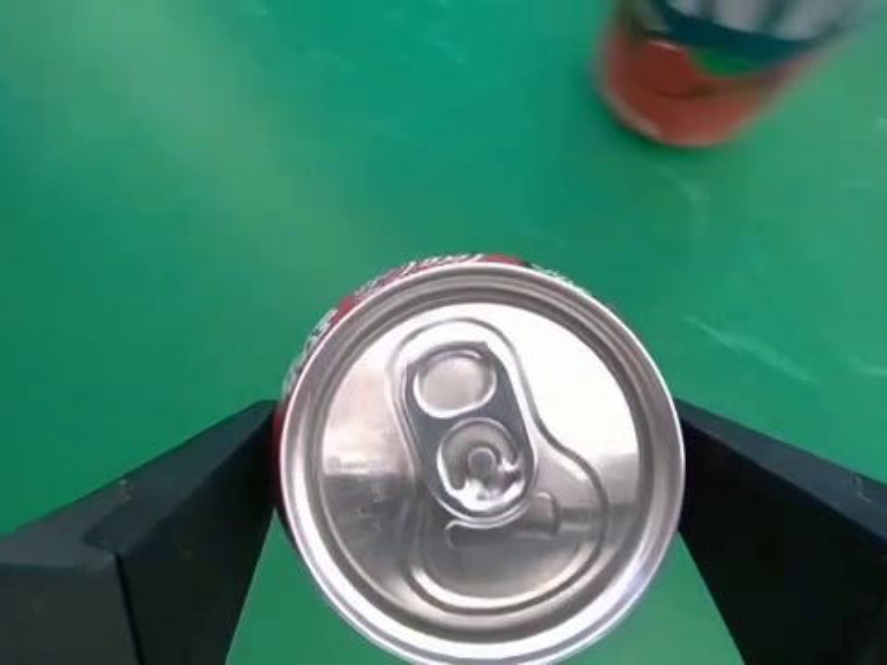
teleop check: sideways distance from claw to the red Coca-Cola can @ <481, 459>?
2 mm left.

